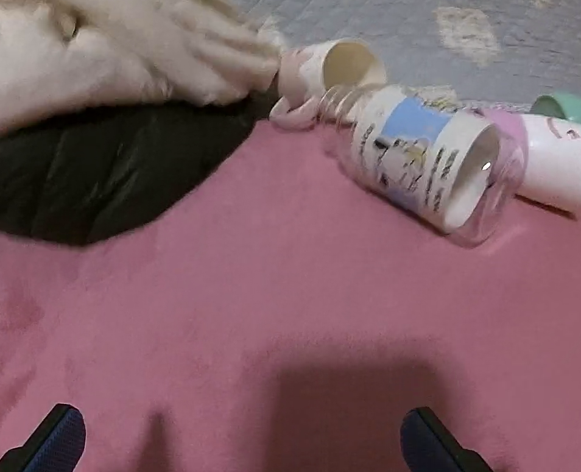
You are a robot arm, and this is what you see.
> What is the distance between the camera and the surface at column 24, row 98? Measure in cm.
Looks like 17.8 centimetres.
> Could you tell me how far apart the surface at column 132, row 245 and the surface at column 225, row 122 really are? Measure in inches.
Just about 5.6 inches.
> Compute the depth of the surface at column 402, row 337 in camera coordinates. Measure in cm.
17.7 centimetres.
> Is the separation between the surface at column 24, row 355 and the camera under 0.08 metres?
No.
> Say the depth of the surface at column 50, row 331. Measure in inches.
7.4 inches, roughly.
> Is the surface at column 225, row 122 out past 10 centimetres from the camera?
Yes.
